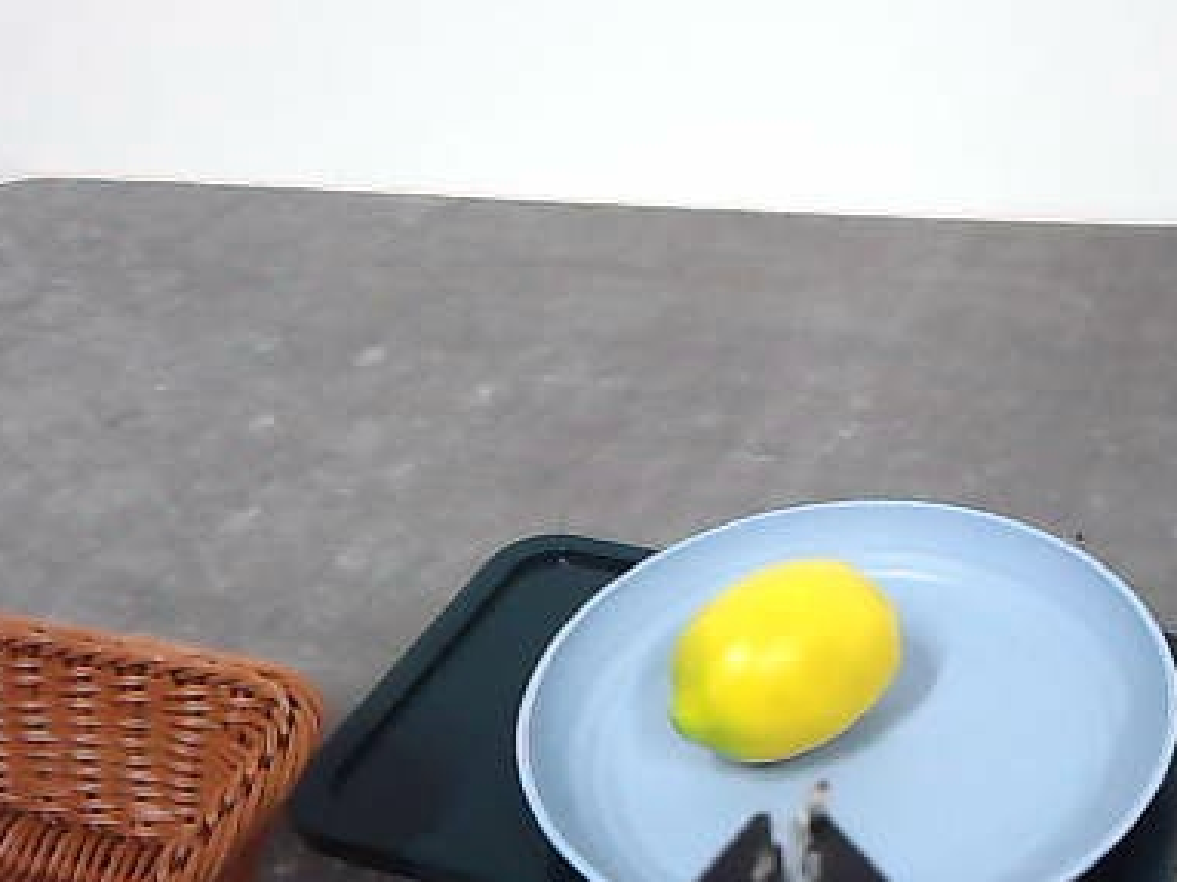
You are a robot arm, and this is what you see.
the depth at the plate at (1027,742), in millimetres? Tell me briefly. Seen from the camera, the plate at (1027,742) lies at a depth of 423 millimetres.
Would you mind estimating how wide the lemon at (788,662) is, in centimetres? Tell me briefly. From the image, the width of the lemon at (788,662) is estimated at 7.0 centimetres.
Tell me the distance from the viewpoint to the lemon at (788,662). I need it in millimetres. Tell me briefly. From the viewpoint of this photo, the lemon at (788,662) is 398 millimetres away.
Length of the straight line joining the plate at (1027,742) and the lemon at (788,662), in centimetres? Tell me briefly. From the plate at (1027,742) to the lemon at (788,662) it is 8.1 centimetres.
